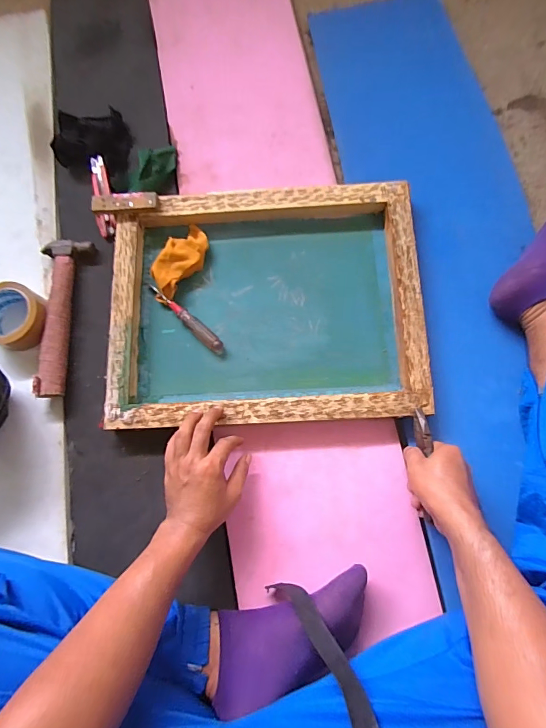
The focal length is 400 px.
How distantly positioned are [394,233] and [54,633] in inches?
26.69

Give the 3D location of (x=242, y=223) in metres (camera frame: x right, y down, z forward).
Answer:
(-0.050, -0.228, 0.649)

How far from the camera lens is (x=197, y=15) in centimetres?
73.4

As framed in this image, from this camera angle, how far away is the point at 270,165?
0.688m

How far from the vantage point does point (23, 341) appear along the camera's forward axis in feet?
1.962

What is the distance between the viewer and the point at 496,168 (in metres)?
0.645

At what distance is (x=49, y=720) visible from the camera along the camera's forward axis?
0.313 meters

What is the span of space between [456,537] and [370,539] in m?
0.152

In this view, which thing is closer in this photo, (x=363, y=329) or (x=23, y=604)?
(x=23, y=604)

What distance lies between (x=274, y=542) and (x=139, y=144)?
0.672 m

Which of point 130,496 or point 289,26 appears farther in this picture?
point 289,26

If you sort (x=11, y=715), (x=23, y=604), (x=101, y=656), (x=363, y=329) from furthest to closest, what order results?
(x=363, y=329), (x=23, y=604), (x=101, y=656), (x=11, y=715)

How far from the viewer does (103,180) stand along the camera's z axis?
0.672 meters

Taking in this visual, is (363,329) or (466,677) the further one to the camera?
(363,329)

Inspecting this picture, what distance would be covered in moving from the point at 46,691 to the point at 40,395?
0.374 metres

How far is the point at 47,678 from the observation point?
13.39 inches

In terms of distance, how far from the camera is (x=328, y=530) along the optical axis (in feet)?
1.849

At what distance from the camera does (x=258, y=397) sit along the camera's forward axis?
0.608 meters

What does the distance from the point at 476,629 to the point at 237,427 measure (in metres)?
0.354

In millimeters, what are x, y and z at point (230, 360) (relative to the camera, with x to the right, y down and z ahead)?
(-65, -6, 620)

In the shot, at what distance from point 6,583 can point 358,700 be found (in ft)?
1.298

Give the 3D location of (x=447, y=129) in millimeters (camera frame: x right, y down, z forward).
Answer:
(287, -386, 661)

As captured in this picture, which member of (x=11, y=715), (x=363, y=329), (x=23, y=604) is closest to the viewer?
(x=11, y=715)
